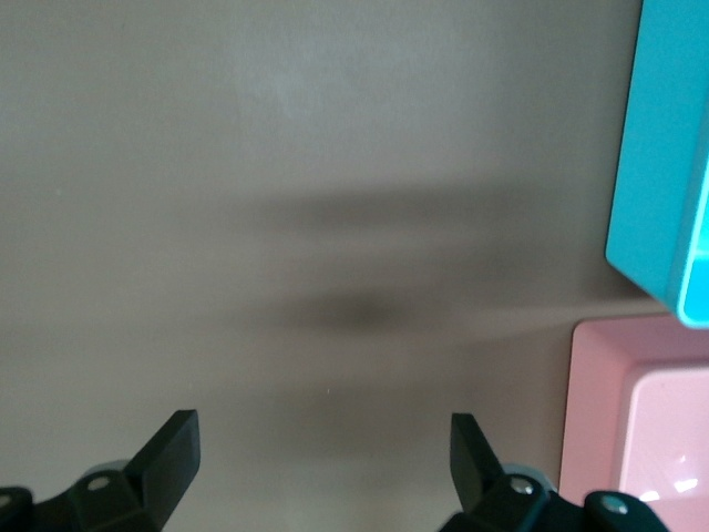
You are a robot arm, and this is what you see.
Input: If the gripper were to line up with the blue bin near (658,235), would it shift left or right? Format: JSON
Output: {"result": "right"}
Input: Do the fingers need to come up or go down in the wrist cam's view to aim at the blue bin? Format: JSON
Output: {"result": "up"}
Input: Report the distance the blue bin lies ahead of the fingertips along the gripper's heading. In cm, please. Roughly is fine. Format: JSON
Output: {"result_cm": 12}
